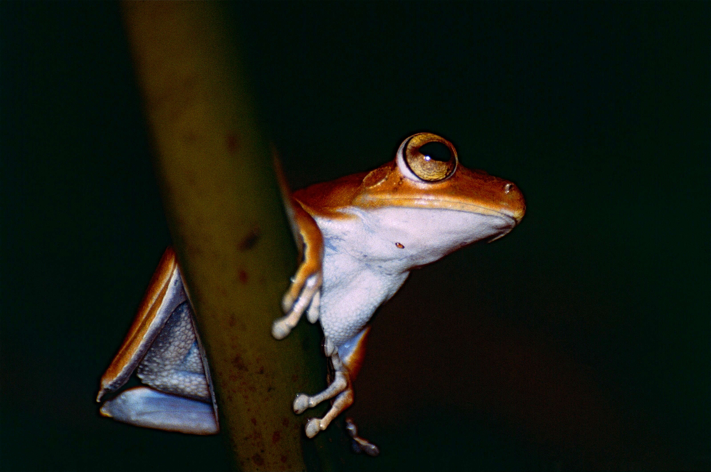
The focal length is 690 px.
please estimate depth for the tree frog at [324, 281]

3.4in

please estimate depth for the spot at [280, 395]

2.7in

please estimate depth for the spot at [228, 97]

2.2in

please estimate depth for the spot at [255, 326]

2.6in

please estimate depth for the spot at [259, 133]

2.3in

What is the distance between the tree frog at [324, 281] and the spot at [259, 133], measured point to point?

1.3in

